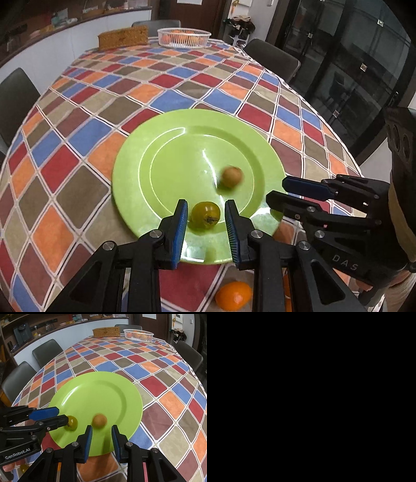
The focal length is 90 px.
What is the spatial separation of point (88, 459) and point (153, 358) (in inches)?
17.43

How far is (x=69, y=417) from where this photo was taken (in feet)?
0.512

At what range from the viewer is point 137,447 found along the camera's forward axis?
69 mm

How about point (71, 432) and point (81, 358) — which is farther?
point (81, 358)

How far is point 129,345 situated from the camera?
0.455 meters

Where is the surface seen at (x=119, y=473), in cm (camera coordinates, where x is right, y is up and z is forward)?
(2.8, -12.5, 10.5)

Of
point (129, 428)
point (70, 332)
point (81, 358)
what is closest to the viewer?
point (129, 428)

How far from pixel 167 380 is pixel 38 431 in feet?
1.110

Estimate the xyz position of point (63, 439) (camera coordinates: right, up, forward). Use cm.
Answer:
(-7.5, -7.8, 14.0)

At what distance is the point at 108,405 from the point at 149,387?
125 mm

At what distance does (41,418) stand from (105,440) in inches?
4.63

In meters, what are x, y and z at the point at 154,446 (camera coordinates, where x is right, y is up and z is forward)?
(0.095, -0.088, 0.125)

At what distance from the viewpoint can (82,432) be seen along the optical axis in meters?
0.158

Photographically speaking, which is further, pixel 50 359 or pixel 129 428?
pixel 50 359

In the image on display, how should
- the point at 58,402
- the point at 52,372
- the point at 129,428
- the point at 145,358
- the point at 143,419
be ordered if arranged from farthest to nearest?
the point at 52,372
the point at 145,358
the point at 58,402
the point at 143,419
the point at 129,428

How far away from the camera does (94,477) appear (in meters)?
0.103

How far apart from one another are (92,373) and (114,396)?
0.103m

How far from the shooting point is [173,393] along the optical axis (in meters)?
0.196

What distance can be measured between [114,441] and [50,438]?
0.517ft

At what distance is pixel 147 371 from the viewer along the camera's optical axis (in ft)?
0.873

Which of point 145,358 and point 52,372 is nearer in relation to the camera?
point 145,358

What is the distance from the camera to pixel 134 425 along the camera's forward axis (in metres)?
0.140

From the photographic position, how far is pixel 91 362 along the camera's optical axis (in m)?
0.345
